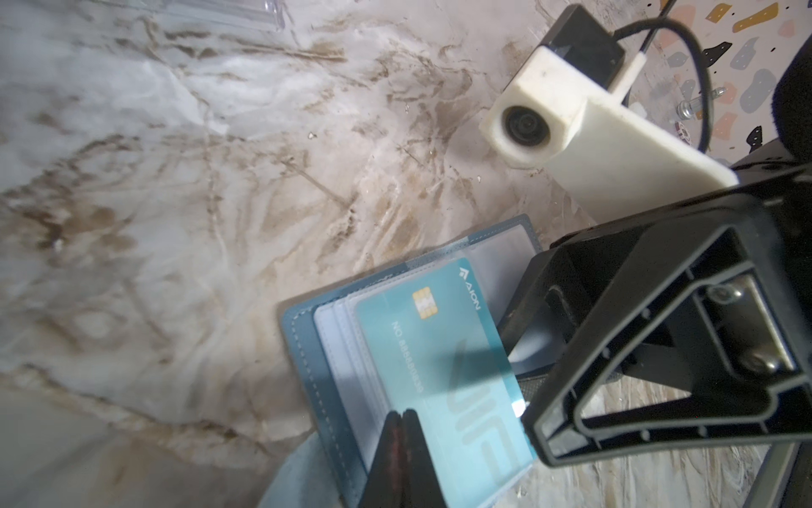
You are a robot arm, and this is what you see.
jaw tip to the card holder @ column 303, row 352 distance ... 4 cm
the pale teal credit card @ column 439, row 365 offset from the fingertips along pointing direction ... 2 cm
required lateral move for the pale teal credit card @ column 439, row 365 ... right
